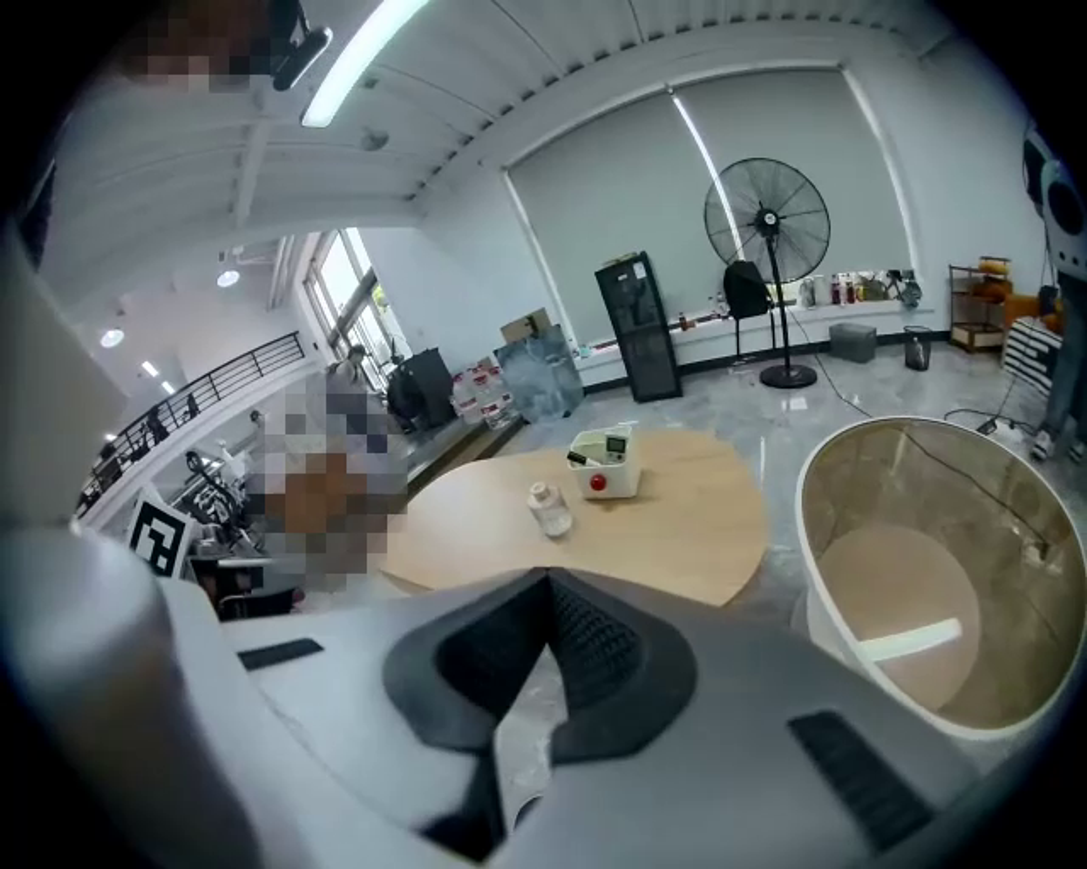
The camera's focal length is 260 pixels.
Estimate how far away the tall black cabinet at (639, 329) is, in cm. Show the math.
True size ≈ 38.1 cm
Opposite edges: (615, 337), (666, 321)
Size in the image = √((666 − 615)² + (337 − 321)²) = 53 px
Depth = focal length × true size ÷ size in the image = 260 × 38.1 ÷ 53 = 186.9 cm
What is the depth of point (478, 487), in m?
0.79
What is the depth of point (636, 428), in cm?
169.4
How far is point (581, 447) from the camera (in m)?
0.53
